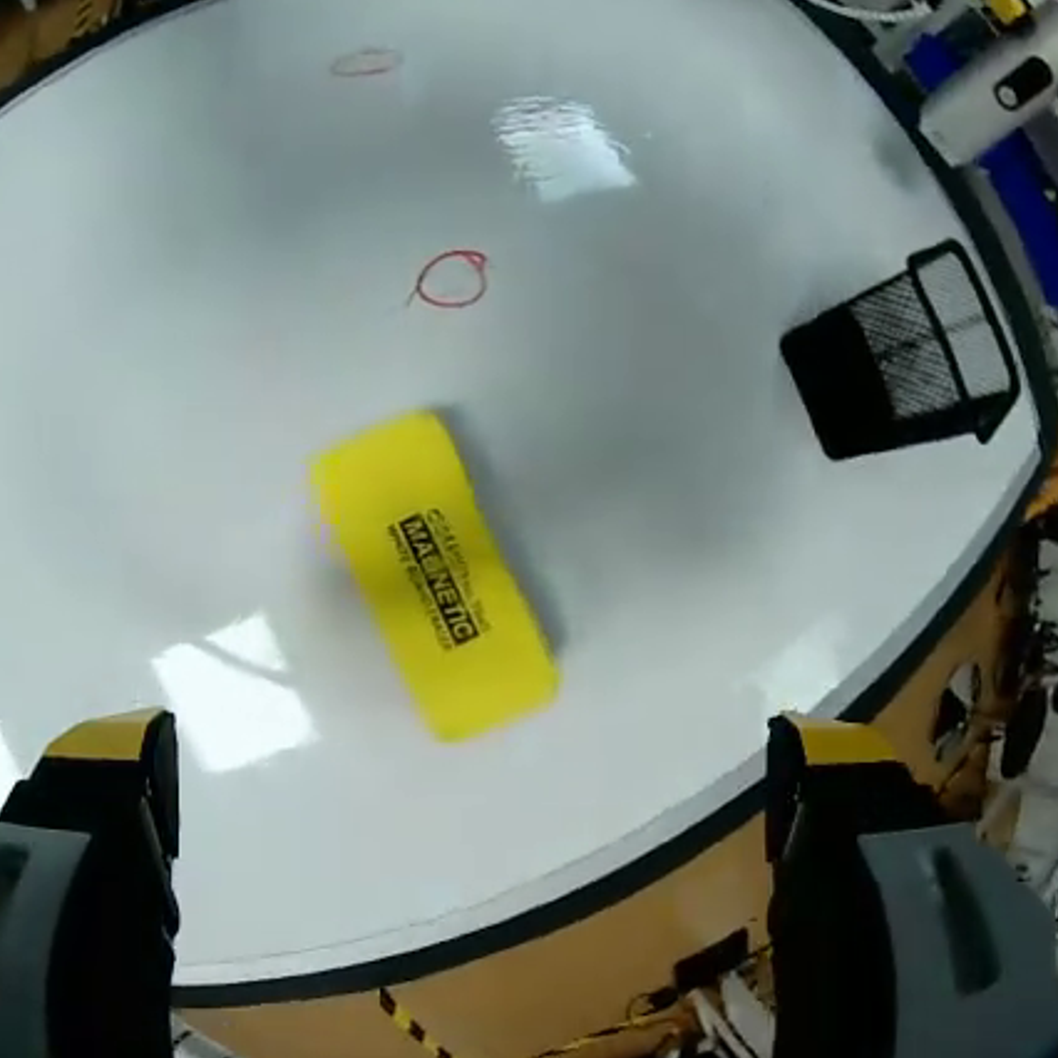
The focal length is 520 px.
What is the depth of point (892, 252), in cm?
25.5
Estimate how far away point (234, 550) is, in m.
0.187
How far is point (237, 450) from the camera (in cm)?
19.1
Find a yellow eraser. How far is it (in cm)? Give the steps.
Location: (396, 497)
Edges: (366, 430), (501, 721)
Size in the image = √((501 − 366)² + (721 − 430)²) = 321 px
Real size ≈ 10.9 cm
Distance from the camera = focal length × real size ÷ size in the image = 520 × 10.9 ÷ 321 = 17.7 cm
